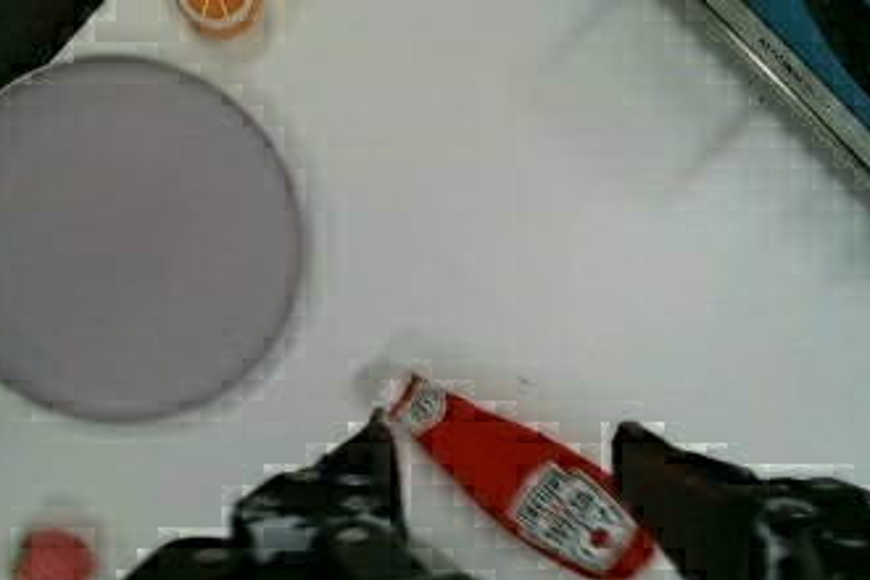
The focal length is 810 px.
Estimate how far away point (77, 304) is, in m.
0.546
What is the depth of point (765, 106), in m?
0.587
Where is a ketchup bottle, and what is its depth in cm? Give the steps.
Position in the image: (518, 481)
Edges: (396, 401), (648, 559)
Apparent size = √((648 - 396)² + (559 - 401)²) = 297 px
True size ≈ 19.4 cm
Distance from the camera = focal length · true size / apparent size = 810 · 19.4 / 297 = 52.9 cm
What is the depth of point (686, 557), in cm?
15.2
